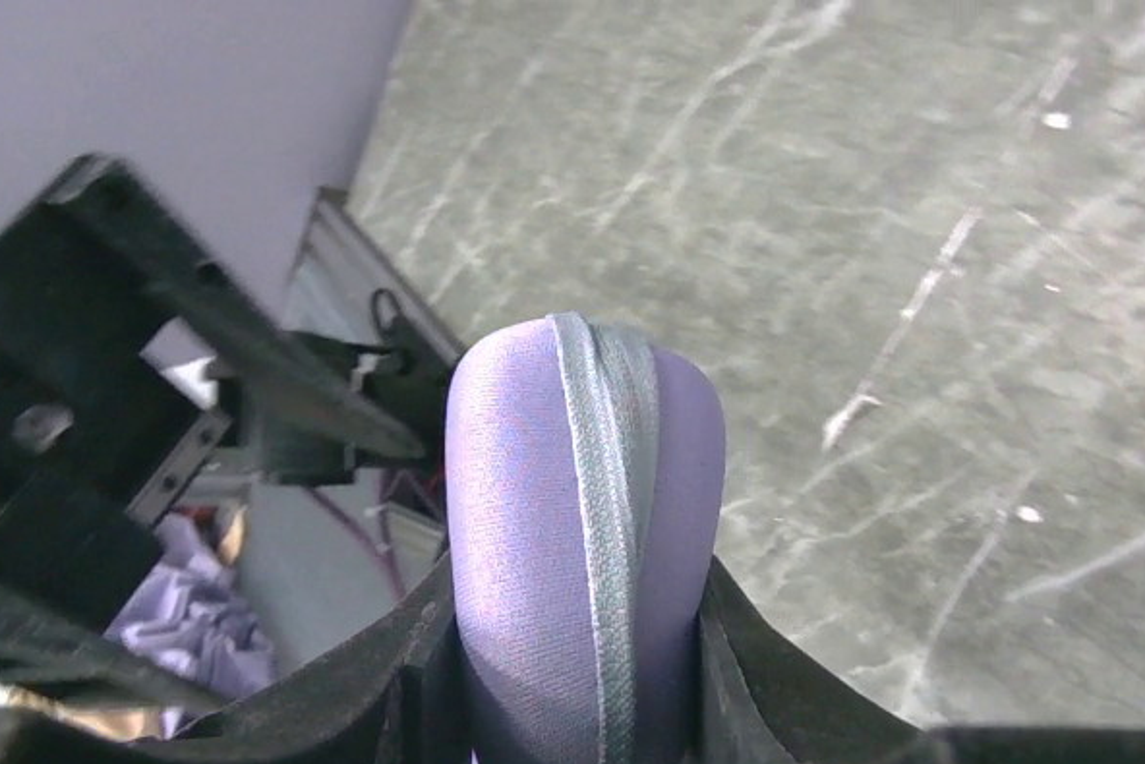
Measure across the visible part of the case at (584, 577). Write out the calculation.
True span ≈ 3.3 cm
Opposite edges: (453, 577), (706, 577)
Apparent span = 706 - 453 = 253 px
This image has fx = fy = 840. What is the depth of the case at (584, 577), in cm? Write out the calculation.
Distance = focal length × true span / apparent span = 840 × 3.3 / 253 = 11.0 cm
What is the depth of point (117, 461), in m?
0.27
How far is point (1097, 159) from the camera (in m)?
0.29
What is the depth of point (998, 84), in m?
0.32
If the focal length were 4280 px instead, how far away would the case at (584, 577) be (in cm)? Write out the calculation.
Distance = focal length × true span / apparent span = 4280 × 3.3 / 253 = 55.8 cm
